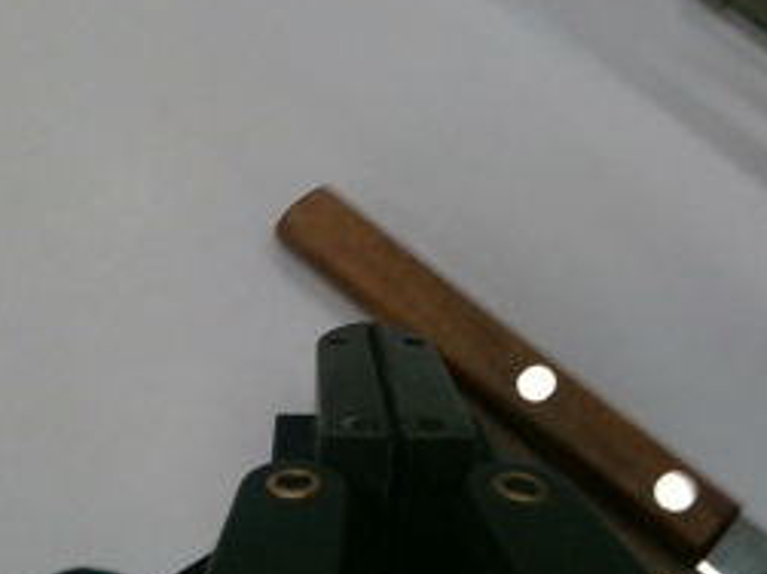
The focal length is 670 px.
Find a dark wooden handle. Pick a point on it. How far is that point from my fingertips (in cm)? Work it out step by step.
Where the fingertips would meet: pixel (354, 365), depth ≈ 11.2 cm
Dark wooden handle: pixel (576, 428), depth ≈ 9.3 cm
Forward = object depth − fingertip depth = 9.3 − 11.2 = -1.9 cm
Right of the fingertips ≈ 3.0 cm
Down from the fingertips ≈ 0.8 cm
Straight-line distance = √(forward² + right² + down²) = √((-1.9)² + 3.0² + 0.8²) = 3.6 cm
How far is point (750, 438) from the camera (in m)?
0.12
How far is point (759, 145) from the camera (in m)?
0.14
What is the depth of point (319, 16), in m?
0.17
